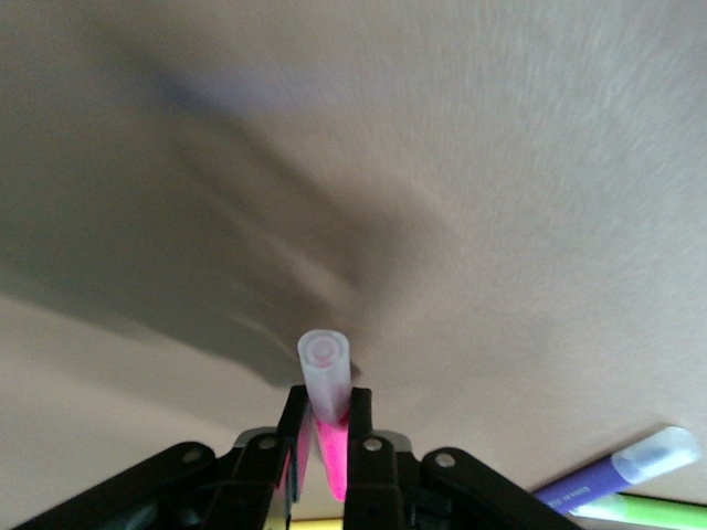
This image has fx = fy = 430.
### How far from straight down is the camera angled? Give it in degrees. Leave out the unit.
46

